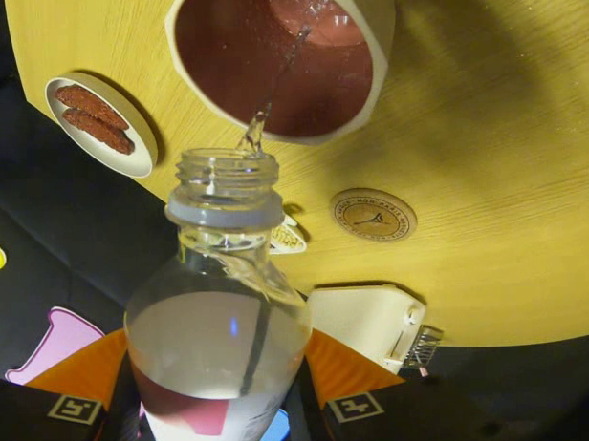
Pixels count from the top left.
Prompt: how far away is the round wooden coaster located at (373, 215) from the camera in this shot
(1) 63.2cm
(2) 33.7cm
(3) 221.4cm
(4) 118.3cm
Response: (2)

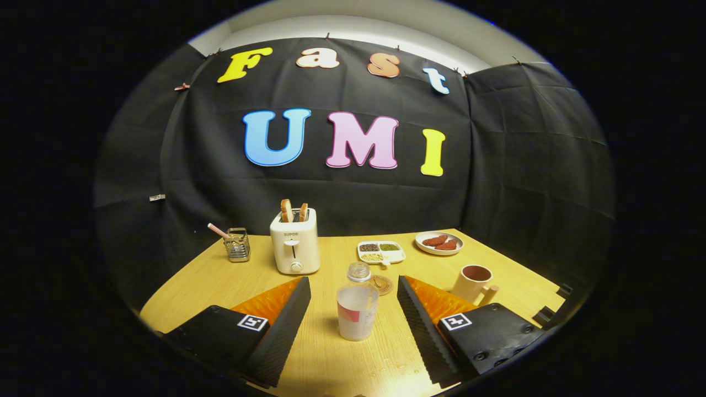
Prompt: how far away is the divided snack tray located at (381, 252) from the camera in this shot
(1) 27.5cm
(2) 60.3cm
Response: (2)

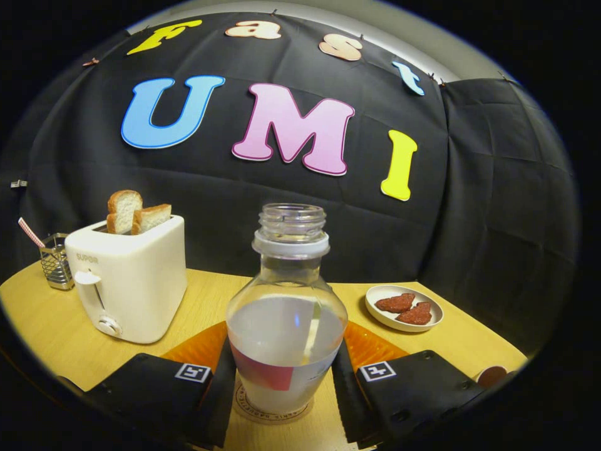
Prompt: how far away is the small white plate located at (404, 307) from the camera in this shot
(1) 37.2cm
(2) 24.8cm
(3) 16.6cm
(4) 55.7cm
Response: (1)

